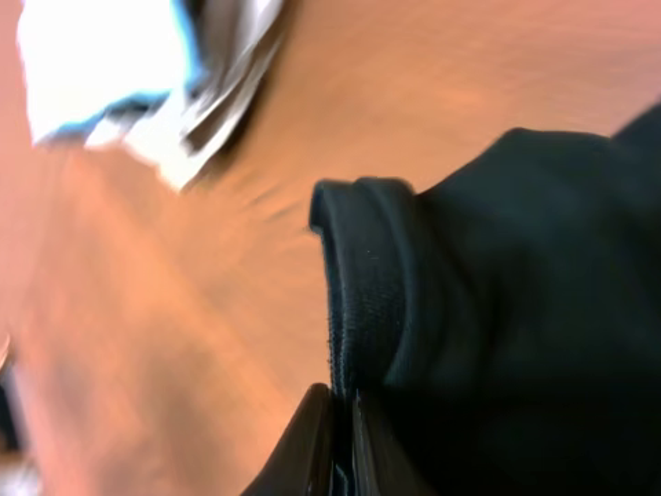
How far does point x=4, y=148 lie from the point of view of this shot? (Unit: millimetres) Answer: I'd say 637 mm.
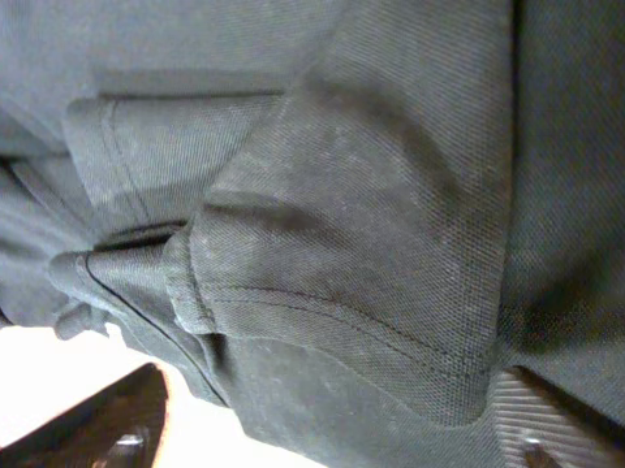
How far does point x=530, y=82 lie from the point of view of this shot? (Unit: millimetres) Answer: I'd say 93 mm.
